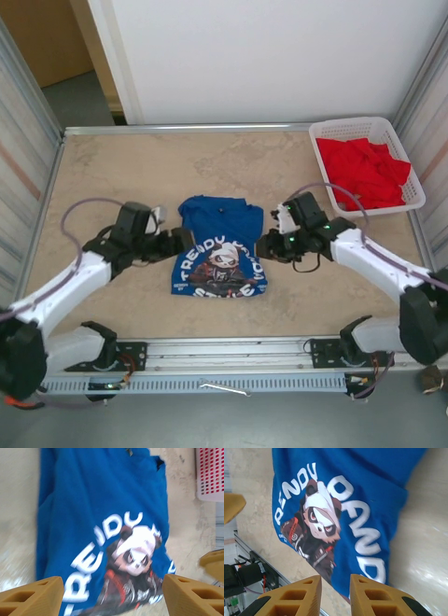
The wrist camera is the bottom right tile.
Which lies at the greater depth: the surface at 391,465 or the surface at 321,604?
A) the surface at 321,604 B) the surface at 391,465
A) the surface at 321,604

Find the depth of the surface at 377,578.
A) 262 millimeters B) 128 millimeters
B) 128 millimeters

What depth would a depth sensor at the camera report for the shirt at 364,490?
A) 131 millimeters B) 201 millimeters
A) 131 millimeters

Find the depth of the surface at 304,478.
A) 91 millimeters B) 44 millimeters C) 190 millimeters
C) 190 millimeters

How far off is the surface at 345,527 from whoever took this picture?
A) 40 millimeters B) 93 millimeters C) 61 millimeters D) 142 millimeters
D) 142 millimeters

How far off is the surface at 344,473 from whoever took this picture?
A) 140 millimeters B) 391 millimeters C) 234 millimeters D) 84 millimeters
A) 140 millimeters

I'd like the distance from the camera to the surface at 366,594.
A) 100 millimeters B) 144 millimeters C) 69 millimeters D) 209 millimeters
C) 69 millimeters

